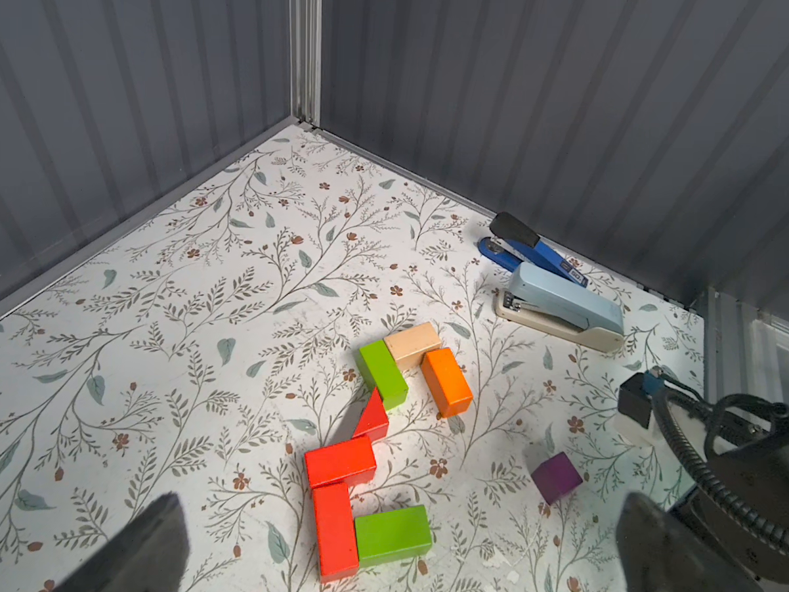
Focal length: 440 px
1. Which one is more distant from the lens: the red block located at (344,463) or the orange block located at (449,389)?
The farther one is the orange block.
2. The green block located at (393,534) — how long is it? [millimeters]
It comes to about 59 mm.
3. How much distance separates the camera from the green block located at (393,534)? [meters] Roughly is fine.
0.36 m, roughly.
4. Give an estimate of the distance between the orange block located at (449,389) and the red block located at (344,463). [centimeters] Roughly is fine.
I'd say 13 cm.
